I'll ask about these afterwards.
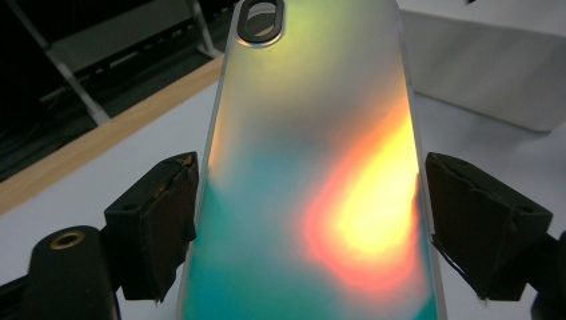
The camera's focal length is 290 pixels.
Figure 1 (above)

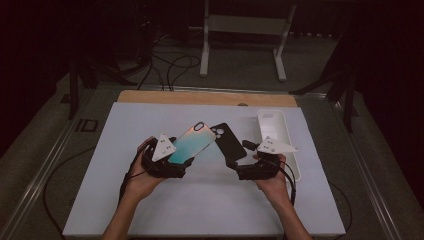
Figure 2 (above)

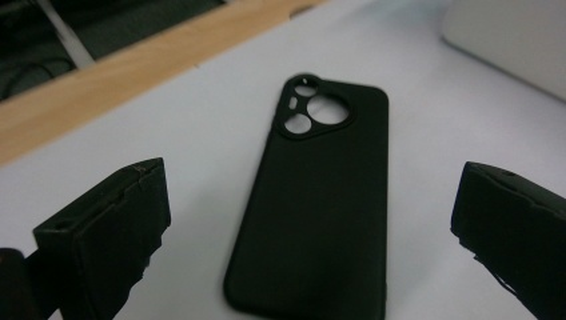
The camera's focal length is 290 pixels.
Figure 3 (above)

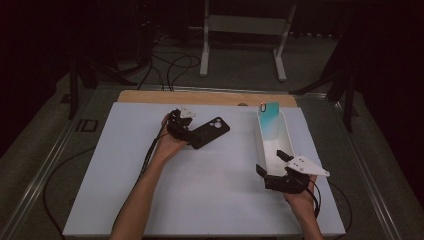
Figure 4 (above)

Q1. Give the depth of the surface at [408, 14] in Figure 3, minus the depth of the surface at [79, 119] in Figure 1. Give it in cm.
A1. -127.5cm

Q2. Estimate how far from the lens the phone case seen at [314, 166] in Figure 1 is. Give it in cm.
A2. 9.8cm

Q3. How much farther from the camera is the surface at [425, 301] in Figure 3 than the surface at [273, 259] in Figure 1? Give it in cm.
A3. 5.4cm

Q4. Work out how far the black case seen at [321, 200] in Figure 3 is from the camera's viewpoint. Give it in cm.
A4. 16.3cm

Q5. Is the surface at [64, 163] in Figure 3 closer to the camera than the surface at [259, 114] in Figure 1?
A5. no

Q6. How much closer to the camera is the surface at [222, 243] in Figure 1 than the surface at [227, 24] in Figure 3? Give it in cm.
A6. 22.1cm

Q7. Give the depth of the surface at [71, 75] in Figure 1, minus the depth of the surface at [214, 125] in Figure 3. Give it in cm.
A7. 115.2cm

